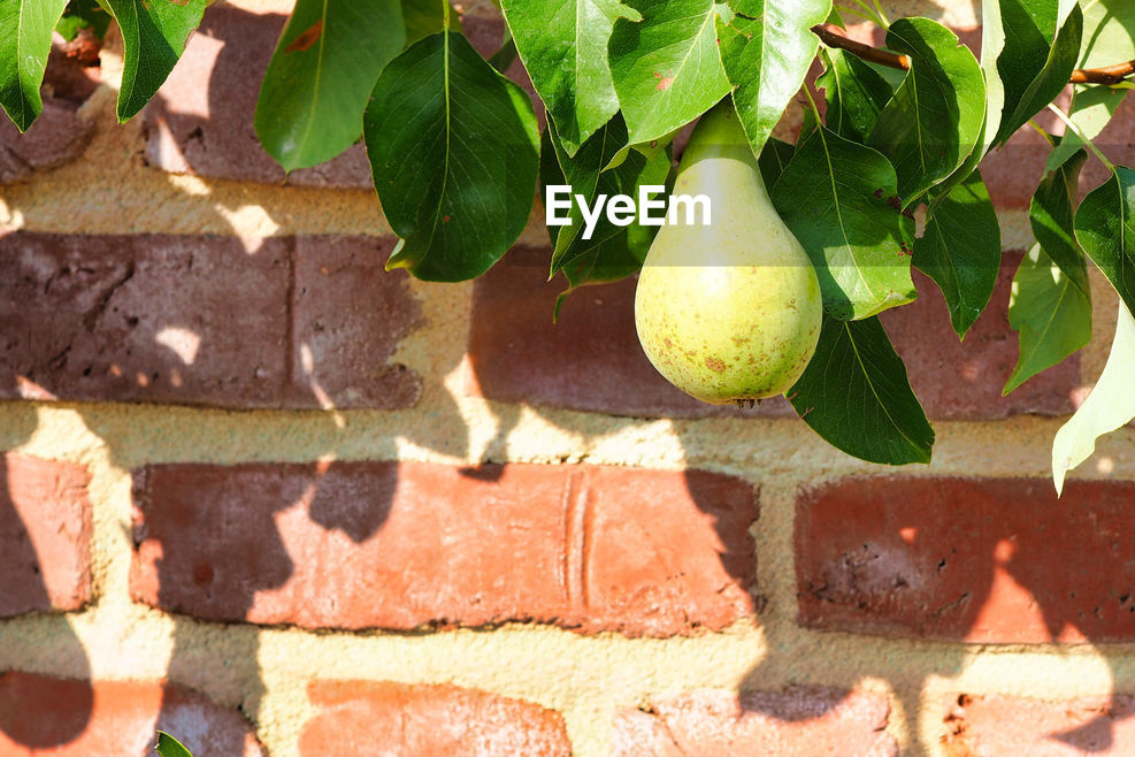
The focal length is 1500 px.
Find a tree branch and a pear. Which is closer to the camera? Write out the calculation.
Tree branch: at (1088, 73), depth ≈ 44.4 cm
Pear: at (727, 278), depth ≈ 38.1 cm
Depths: 38.1 < 44.4
Answer: pear
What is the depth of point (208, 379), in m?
0.611
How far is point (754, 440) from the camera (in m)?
0.606
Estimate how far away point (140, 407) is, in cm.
62.0
